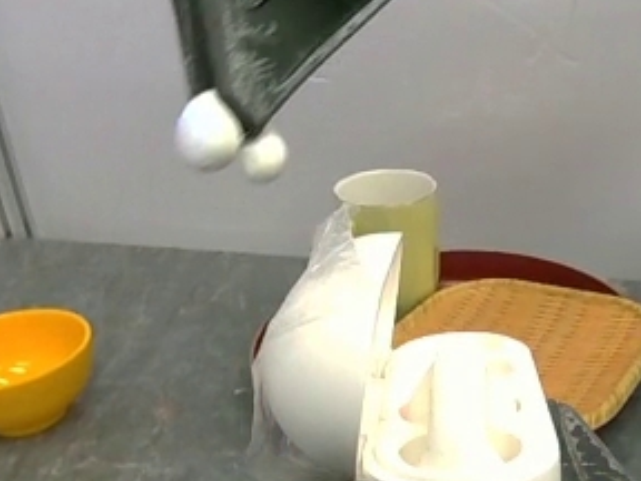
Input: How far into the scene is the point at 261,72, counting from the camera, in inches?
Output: about 9 inches
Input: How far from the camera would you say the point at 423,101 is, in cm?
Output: about 82 centimeters
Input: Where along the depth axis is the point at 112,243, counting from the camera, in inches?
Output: about 38 inches
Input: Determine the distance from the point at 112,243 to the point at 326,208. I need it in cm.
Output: about 23 centimeters
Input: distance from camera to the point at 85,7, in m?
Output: about 0.91 meters
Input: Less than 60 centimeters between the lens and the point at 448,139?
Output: no
